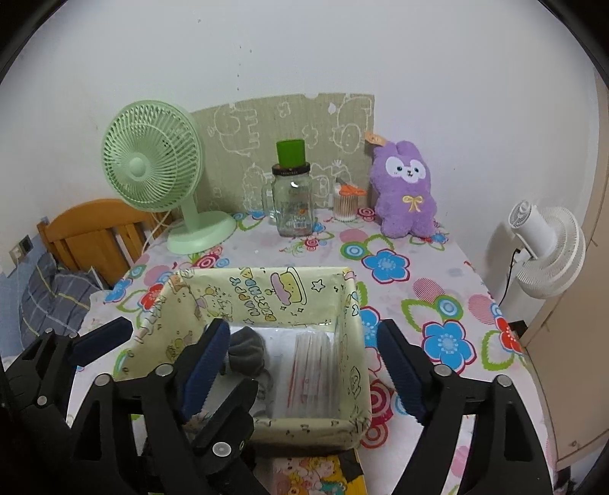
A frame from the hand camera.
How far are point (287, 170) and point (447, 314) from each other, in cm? 34.4
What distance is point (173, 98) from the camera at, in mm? 404
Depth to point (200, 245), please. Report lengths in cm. 44.9
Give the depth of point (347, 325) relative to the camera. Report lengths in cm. 18.2
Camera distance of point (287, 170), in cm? 38.8
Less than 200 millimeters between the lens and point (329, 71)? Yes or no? No
